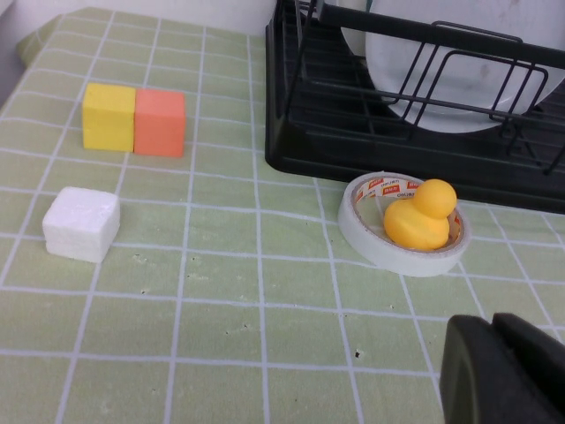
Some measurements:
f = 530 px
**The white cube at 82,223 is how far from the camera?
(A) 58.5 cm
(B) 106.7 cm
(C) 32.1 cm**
C

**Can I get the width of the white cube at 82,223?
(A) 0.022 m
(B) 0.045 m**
B

